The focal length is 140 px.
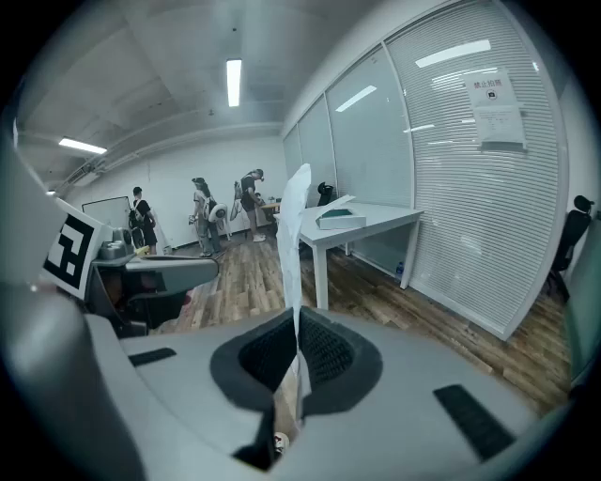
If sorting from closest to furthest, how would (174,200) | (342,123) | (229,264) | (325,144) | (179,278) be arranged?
(179,278), (342,123), (325,144), (229,264), (174,200)

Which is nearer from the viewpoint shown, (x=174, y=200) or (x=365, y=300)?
(x=365, y=300)

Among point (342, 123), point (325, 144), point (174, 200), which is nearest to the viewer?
point (342, 123)

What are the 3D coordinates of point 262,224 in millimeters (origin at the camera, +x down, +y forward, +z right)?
(-359, 3884, -1028)

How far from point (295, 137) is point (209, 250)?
296.1cm

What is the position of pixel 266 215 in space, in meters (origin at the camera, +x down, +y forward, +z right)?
(-0.563, 3.519, -0.837)

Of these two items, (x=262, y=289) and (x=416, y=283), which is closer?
(x=416, y=283)

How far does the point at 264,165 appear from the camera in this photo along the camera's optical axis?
137.77 inches

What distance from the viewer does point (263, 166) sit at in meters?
3.494

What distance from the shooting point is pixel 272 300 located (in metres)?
1.302

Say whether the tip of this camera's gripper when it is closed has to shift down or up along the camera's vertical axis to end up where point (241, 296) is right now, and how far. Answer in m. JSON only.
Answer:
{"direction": "down", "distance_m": 0.570}

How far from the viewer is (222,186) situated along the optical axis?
329.9 cm

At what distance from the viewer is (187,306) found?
123.9 cm

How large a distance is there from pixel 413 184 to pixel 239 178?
12.008ft

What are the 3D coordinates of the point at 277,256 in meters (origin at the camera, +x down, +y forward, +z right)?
(0.300, 2.203, -0.343)

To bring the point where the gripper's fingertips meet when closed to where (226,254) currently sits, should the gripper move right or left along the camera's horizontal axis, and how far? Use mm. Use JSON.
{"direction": "left", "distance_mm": 1381}

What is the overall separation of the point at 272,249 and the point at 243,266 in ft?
2.080

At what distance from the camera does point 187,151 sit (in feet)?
9.032

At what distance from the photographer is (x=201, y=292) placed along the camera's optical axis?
1.483 m

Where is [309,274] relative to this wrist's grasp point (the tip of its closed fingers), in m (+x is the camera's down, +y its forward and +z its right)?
(0.386, 1.547, 0.126)

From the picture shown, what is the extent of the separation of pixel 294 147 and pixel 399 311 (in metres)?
3.387

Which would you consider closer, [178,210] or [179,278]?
[179,278]

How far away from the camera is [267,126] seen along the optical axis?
2.971 m

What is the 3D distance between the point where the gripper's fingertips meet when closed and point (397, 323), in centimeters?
120.0

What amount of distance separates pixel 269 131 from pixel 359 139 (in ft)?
10.062

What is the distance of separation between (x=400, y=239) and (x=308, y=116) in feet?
7.974

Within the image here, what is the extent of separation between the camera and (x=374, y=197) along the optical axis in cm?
138.5
